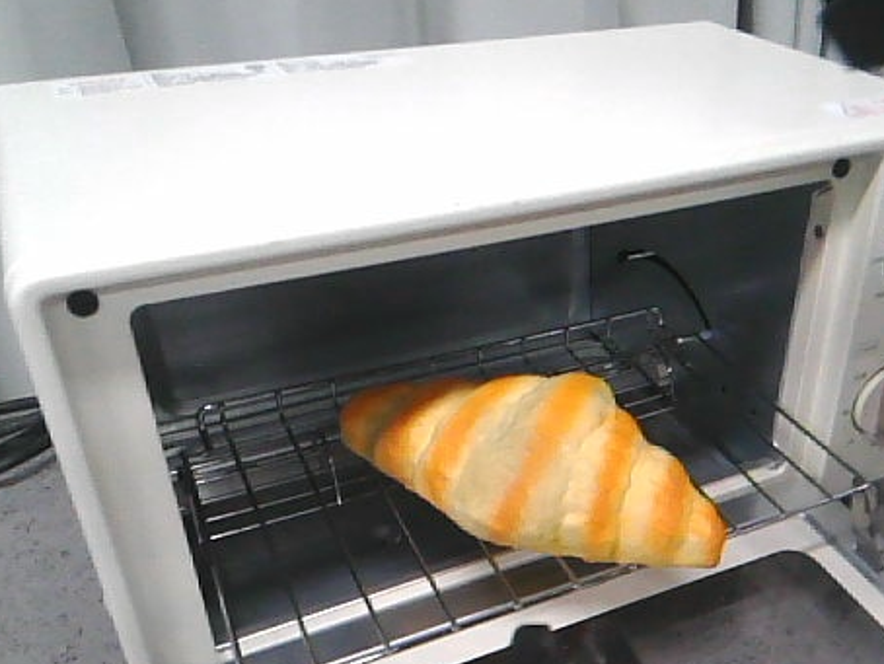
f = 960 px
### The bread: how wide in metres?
The physical width of the bread comes out to 0.062 meters.

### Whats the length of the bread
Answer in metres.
The physical length of the bread comes to roughly 0.143 meters.

